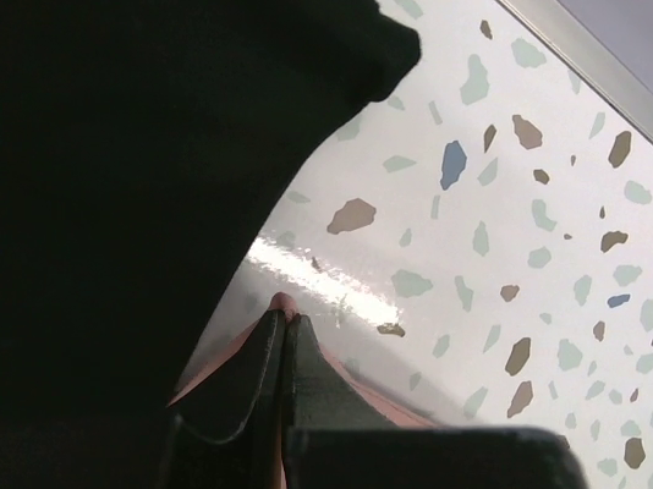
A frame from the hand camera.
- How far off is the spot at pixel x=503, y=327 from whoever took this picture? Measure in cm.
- 23.4 cm
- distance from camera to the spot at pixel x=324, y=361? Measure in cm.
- 10.2 cm
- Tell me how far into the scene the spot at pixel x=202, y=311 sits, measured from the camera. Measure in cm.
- 17.3 cm
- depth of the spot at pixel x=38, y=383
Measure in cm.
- 15.5 cm
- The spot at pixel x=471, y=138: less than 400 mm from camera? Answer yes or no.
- yes
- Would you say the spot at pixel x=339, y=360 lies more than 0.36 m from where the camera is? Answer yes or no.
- no
